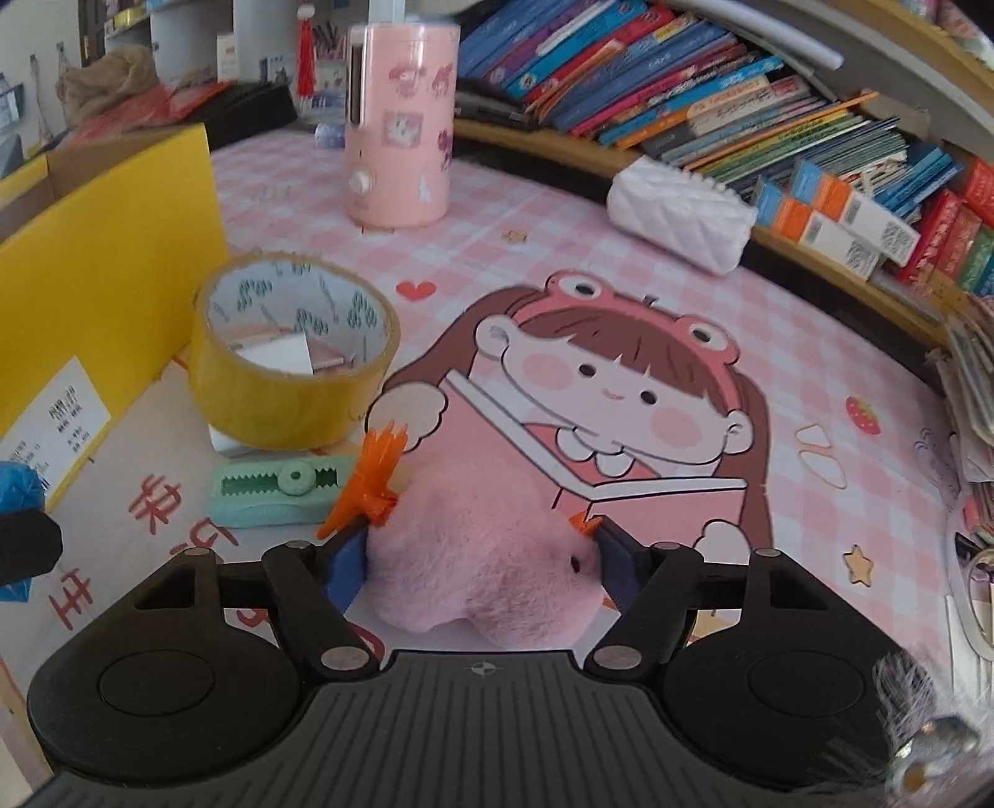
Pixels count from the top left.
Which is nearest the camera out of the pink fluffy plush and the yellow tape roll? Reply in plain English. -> Measured from the camera, the closer of the pink fluffy plush and the yellow tape roll is the pink fluffy plush.
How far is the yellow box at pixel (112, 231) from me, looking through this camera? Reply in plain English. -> Relative to the camera, the yellow box at pixel (112, 231) sits at a depth of 15.0 centimeters.
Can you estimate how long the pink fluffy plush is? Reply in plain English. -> Judging from the image, the pink fluffy plush is about 6.1 centimeters long.
